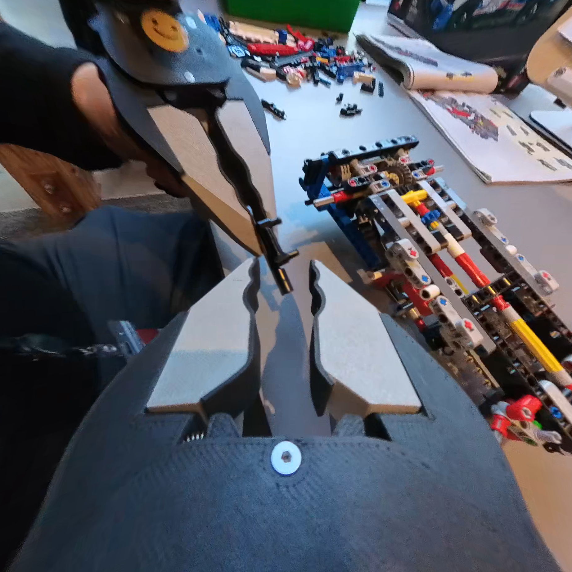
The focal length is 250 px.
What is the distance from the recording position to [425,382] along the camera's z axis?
0.228 feet

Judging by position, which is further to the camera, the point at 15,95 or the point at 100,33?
the point at 15,95

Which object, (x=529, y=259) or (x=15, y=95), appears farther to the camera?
(x=529, y=259)

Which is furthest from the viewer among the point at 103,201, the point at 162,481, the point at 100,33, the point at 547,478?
the point at 103,201

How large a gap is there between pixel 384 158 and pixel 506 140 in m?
0.351

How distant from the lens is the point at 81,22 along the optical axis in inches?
24.28

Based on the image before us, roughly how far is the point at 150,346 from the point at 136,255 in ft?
0.829

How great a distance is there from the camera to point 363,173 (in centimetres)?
18.7

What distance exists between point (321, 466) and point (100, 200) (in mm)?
1369

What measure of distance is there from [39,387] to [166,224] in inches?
9.15

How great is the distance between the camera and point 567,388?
130 millimetres

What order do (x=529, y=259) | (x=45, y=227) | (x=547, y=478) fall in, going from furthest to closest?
(x=45, y=227)
(x=529, y=259)
(x=547, y=478)

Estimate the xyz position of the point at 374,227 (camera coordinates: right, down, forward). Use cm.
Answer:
(6.8, -4.5, 19.3)

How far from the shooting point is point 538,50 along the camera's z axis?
40.3 cm

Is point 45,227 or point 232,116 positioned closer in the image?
point 232,116

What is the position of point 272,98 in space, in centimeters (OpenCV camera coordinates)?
(-2.0, -27.2, 36.3)

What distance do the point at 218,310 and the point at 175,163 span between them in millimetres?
97

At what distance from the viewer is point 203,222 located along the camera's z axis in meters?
0.292

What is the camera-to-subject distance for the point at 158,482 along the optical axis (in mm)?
46

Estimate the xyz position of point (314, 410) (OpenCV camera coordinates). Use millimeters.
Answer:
(19, 81, 162)

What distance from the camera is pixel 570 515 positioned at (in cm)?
15.4

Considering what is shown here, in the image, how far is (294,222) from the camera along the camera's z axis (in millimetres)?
245

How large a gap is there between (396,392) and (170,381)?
6.1cm
